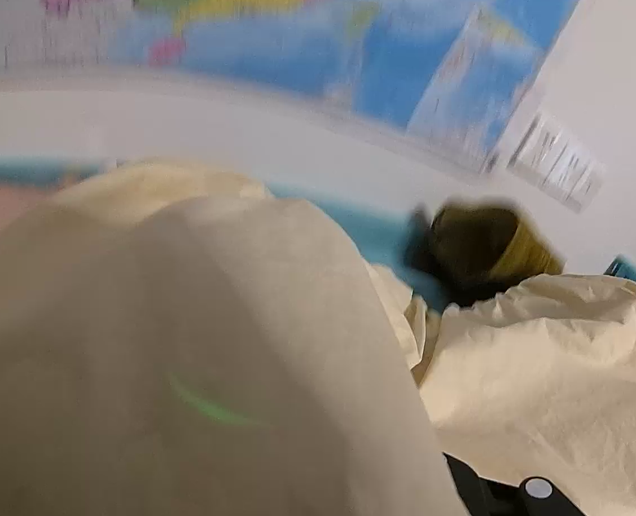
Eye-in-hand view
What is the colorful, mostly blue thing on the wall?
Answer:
A map
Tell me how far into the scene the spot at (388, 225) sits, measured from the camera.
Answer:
45.9 cm.
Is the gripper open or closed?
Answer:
It can't be told, because most of the gripper is hidden from view.
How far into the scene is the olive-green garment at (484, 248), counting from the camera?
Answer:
40.8 cm.
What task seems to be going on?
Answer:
The gripper seems to be handling a large piece of cloth.
